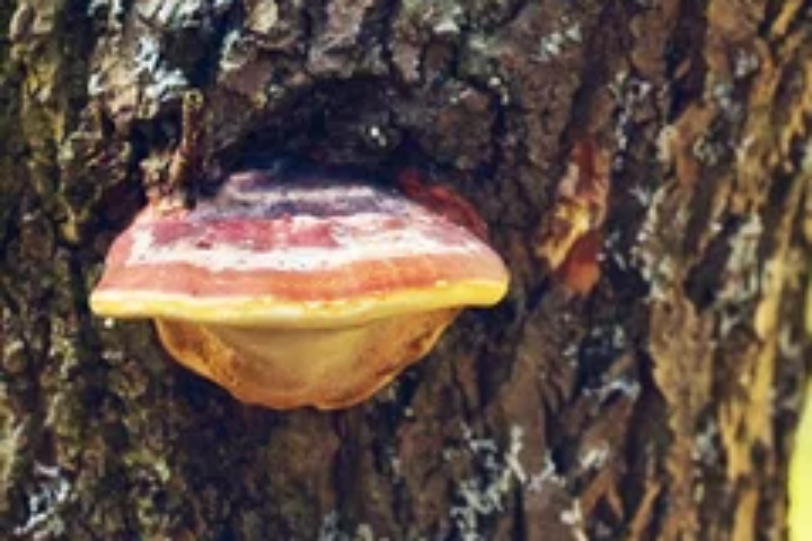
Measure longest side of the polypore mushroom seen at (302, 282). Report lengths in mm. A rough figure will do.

120mm

